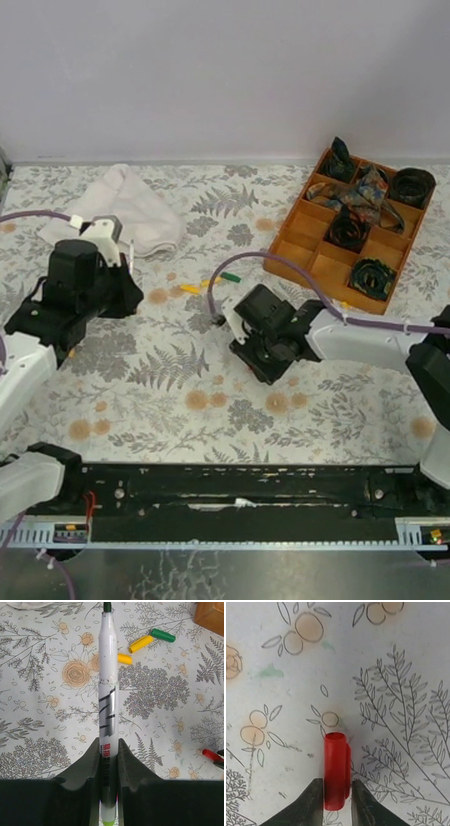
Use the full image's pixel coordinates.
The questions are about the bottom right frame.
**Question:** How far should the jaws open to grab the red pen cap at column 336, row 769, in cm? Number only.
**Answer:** 1.4

